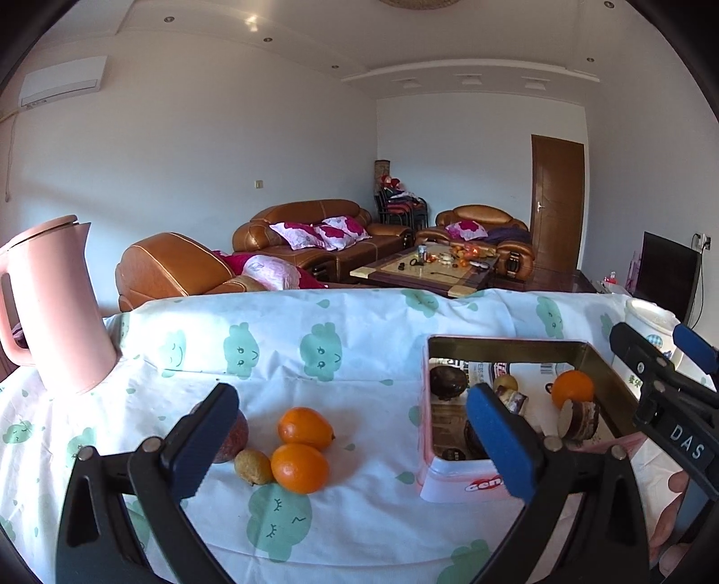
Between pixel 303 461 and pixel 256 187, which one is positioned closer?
pixel 303 461

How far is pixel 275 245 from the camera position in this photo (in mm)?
2384

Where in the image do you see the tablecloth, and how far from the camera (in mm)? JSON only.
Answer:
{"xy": [278, 355], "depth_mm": 286}

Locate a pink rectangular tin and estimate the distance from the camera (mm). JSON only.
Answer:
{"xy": [453, 481], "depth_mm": 129}

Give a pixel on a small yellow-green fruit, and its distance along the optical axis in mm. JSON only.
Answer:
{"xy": [252, 466], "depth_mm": 153}

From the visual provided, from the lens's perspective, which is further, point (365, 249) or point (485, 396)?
point (365, 249)

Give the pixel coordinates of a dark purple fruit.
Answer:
[231, 438]

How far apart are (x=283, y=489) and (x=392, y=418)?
0.110 m

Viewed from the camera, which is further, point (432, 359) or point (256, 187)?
point (256, 187)

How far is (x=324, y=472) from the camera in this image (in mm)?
152

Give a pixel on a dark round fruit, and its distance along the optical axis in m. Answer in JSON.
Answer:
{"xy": [446, 382], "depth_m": 0.225}

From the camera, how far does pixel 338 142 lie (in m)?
3.401

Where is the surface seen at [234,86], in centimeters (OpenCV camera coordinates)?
(-117.7, -223.1, 190.9)

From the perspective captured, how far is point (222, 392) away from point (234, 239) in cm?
270.1

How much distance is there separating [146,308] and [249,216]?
8.460 ft

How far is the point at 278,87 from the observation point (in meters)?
2.327

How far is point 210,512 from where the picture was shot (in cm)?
12.8

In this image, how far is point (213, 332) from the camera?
0.948 ft

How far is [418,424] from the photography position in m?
0.213

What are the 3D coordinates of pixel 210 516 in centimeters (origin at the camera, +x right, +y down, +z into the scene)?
(-9.3, 13.9, 12.5)

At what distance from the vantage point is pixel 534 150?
2952mm

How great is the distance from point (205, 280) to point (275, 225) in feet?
5.111

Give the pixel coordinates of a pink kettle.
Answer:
(54, 306)
